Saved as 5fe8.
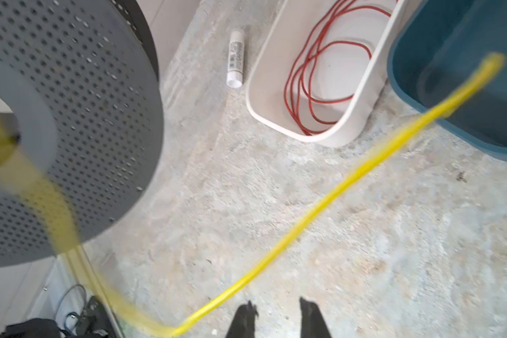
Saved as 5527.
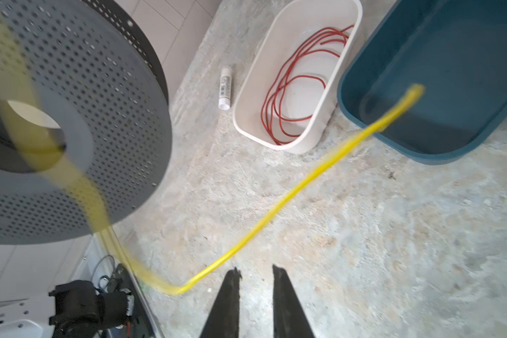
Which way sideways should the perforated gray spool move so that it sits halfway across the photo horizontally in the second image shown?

right

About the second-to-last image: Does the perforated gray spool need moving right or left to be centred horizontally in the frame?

right

